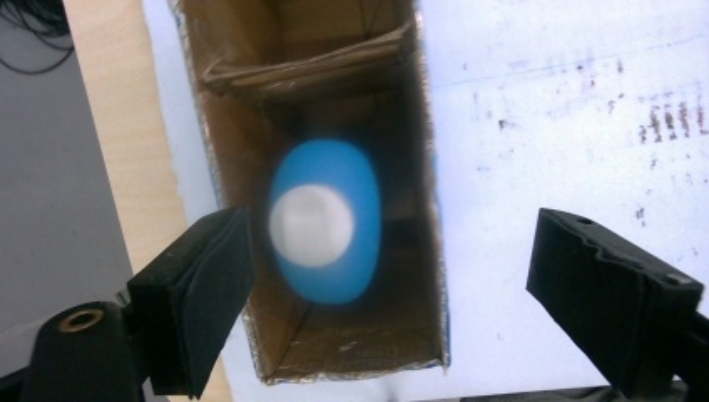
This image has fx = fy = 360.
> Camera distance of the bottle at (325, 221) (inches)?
Roughly 5.4 in from the viewpoint.
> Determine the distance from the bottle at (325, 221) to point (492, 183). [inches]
Roughly 9.0 in.
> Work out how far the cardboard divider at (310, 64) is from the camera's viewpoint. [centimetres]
About 17.4 cm from the camera.
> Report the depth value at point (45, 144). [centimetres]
About 105.7 cm from the camera.
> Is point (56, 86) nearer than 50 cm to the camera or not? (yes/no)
No
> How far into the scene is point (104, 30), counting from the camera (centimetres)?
Looks like 34.9 cm.
